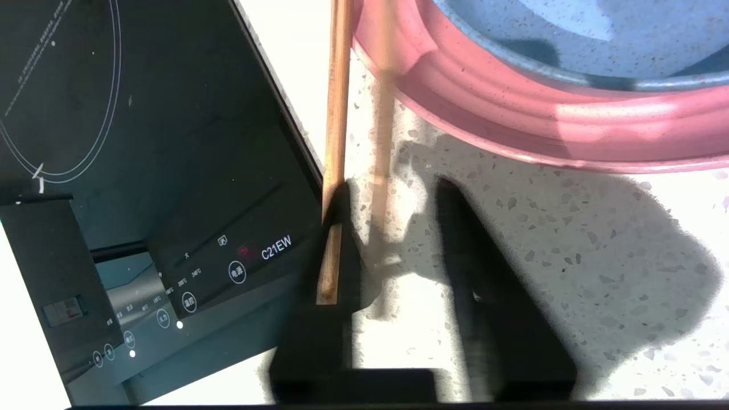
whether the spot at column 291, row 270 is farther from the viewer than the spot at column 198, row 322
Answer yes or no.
no
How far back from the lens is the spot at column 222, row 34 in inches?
7.5 inches
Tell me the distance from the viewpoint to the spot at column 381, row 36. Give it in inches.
5.2 inches
